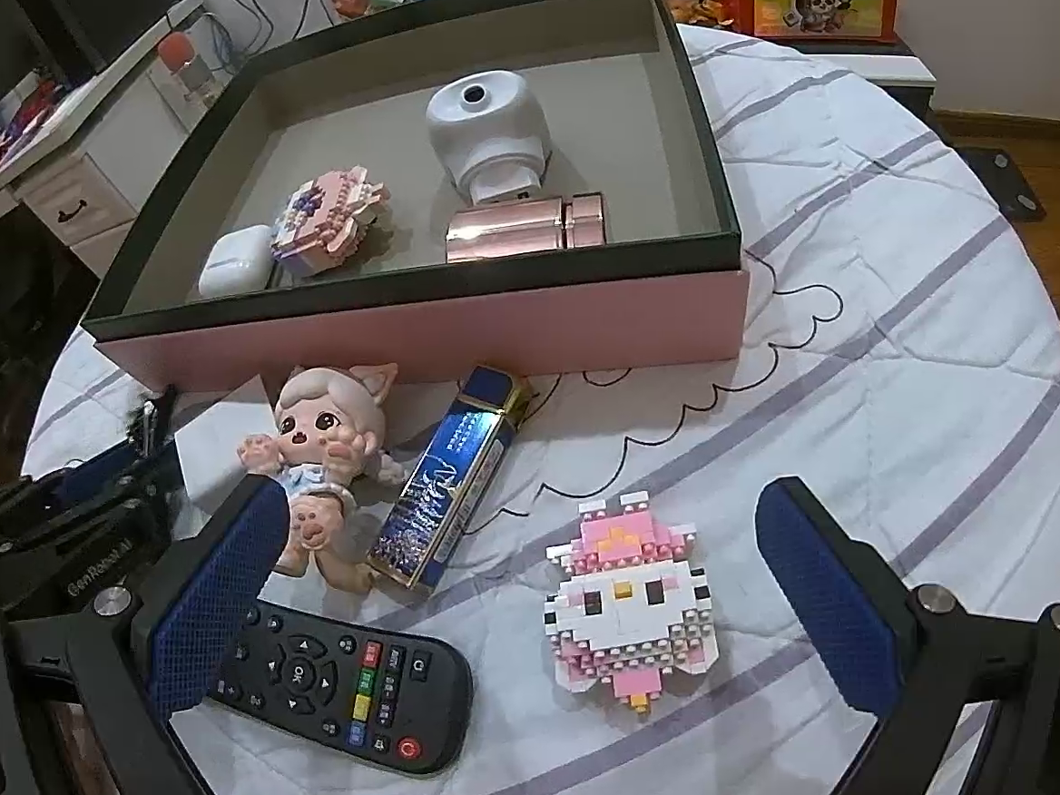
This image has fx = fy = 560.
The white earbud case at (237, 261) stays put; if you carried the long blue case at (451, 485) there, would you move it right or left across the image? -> Left.
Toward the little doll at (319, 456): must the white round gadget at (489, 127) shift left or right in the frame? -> Left.
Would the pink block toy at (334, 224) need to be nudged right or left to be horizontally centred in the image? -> Right.
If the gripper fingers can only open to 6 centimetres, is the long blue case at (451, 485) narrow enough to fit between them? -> Yes.
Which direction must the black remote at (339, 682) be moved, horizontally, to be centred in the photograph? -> Right.
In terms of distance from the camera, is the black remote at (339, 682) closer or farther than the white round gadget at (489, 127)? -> Closer.
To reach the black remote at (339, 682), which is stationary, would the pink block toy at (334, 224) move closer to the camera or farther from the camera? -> Closer.
